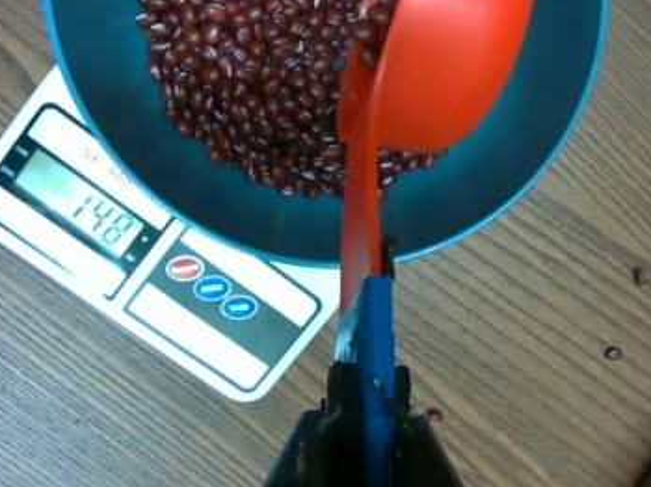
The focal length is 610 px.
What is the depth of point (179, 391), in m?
0.282
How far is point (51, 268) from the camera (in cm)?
25.3
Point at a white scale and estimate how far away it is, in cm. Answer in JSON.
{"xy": [225, 309], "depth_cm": 26.3}
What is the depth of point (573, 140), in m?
0.302
